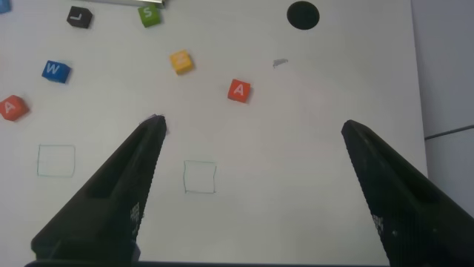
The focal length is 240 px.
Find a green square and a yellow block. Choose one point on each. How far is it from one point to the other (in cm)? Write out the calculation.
Green square: at (149, 13), depth ≈ 40.8 cm
Yellow block: at (181, 62), depth ≈ 39.5 cm
Offset across the image ≈ 10.6 cm
Depth offset = 40.8 - 39.5 = 1.3 cm
Distance = √(offset across the image² + depth offset²) = √(10.6² + 1.3²) = 10.7 cm
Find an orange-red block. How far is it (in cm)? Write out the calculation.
Location: (239, 90)
Opposite edges: (229, 88), (249, 94)
Apparent size = √((249 - 229)² + (94 - 88)²) = 21 px
Real size ≈ 3.4 cm
Distance = focal length · real size / apparent size = 240 · 3.4 / 21 = 38.9 cm
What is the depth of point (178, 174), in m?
0.377
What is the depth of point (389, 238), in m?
0.089
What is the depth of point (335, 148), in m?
0.389
